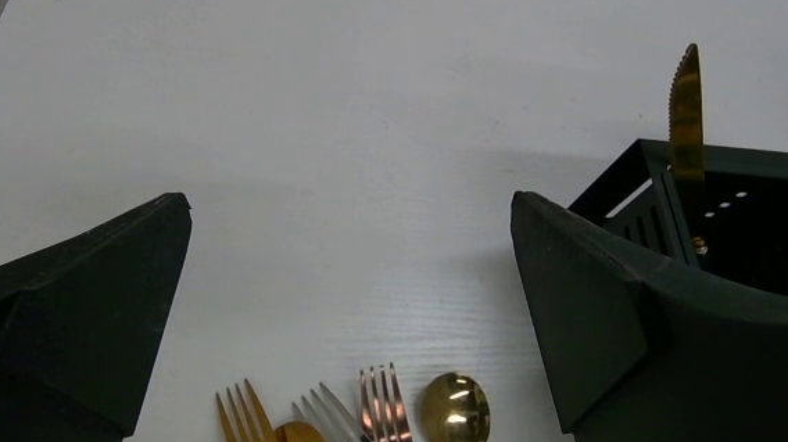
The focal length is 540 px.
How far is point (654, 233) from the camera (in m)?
0.263
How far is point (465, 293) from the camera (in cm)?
34.9
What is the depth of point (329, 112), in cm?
41.1
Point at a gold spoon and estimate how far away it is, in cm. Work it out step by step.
Pixel: (454, 408)
Opposite edges: (421, 401), (489, 433)
Size in pixels = √((489 − 421)² + (433 − 401)²) = 75 px
Physical size ≈ 3.9 cm
Distance from the camera = focal length × physical size / size in pixels = 540 × 3.9 / 75 = 28.1 cm
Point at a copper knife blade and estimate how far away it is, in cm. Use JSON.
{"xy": [686, 99], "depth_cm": 24.0}
